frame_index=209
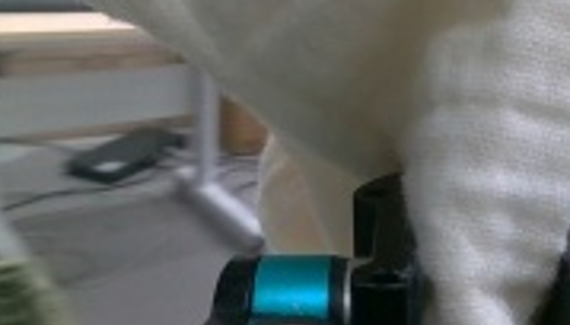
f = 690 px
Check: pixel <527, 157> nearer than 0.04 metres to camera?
No.
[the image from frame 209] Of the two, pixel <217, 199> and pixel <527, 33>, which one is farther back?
pixel <217, 199>
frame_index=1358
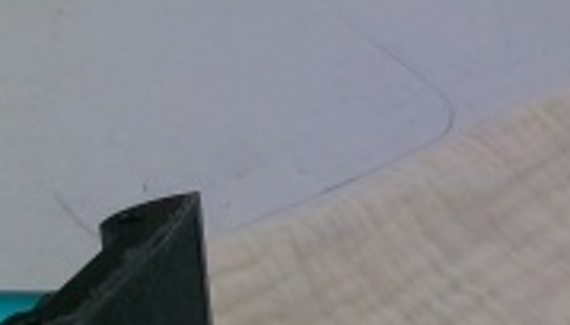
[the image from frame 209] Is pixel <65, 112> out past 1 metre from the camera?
Yes.
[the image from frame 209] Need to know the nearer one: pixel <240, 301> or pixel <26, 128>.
pixel <240, 301>
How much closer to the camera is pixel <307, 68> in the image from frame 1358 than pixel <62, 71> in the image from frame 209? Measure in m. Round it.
1.7
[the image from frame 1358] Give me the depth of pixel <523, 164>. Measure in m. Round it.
0.2
